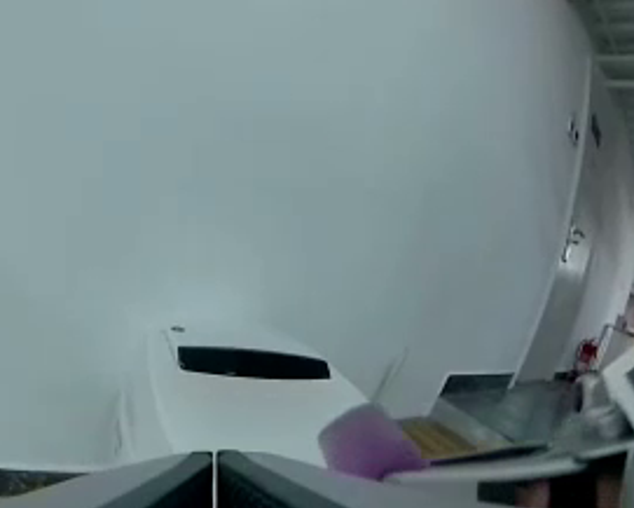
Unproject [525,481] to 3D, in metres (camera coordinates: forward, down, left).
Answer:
(0.139, 0.097, -0.099)

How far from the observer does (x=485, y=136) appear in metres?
1.226

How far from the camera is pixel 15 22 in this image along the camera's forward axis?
0.378m

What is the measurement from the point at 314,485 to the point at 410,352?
1.203 metres

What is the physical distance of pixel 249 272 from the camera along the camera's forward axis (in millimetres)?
747

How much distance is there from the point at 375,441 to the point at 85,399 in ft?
2.092

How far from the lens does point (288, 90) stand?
0.720 metres

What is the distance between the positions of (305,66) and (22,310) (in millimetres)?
746

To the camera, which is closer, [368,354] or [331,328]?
[331,328]

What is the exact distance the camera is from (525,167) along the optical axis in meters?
1.482

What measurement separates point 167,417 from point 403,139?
0.885 metres

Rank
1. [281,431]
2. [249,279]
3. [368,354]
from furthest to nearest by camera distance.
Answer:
[368,354]
[249,279]
[281,431]

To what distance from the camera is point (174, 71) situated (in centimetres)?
56.5

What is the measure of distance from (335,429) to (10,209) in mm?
582

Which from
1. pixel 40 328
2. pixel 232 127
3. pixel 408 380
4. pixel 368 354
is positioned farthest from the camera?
pixel 408 380

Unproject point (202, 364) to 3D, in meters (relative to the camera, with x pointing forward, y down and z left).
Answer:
(0.466, 0.157, 0.158)

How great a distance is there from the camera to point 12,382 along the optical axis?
1.537 feet

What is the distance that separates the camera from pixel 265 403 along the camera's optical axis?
18.35 inches

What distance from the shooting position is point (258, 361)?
53.3 cm

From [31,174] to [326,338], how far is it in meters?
0.778

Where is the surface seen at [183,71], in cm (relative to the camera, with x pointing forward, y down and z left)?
(57.6, -33.8, 22.4)

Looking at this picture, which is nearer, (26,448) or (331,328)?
(26,448)

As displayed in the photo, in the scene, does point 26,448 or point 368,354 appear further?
point 368,354
